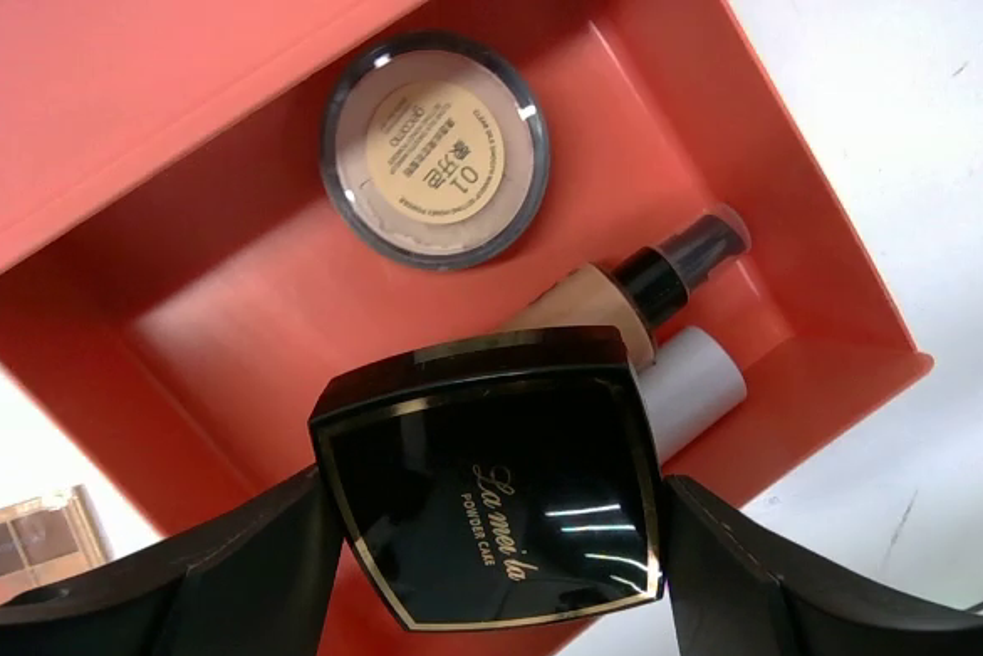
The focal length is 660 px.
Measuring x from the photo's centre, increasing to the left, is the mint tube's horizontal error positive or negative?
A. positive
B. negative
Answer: B
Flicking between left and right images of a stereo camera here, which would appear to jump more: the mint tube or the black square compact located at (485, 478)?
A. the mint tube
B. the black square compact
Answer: B
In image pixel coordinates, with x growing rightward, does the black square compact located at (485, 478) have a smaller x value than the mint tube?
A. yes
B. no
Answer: A
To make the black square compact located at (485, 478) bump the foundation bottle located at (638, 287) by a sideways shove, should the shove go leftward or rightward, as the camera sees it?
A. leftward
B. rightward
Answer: B
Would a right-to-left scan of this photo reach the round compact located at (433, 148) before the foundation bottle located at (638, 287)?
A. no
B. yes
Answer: A
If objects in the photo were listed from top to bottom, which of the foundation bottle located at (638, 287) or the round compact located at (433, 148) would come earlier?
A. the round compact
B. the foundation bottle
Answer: A
